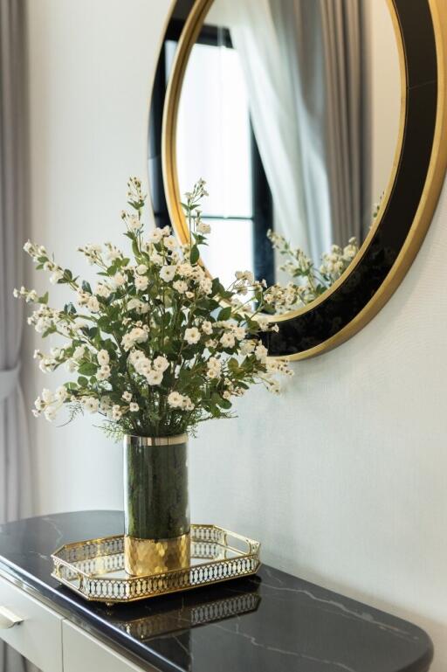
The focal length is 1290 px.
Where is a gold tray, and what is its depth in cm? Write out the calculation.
Position in the image: (121, 586)
Edge pixels: (51, 574), (257, 557)
Apparent span = √((257 - 51)² + (574 - 557)²) = 207 px
Real span ≈ 35.8 cm
Depth = focal length · real span / apparent span = 1290 · 35.8 / 207 = 223.1 cm
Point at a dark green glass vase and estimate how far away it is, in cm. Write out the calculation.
Position in the image: (155, 504)
Edge pixels: (155, 438), (155, 572)
Apparent span = 572 - 438 = 134 px
Real span ≈ 23.0 cm
Depth = focal length · real span / apparent span = 1290 · 23.0 / 134 = 221.4 cm
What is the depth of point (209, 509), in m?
2.560
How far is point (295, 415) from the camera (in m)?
2.304
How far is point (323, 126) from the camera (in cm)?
218.6
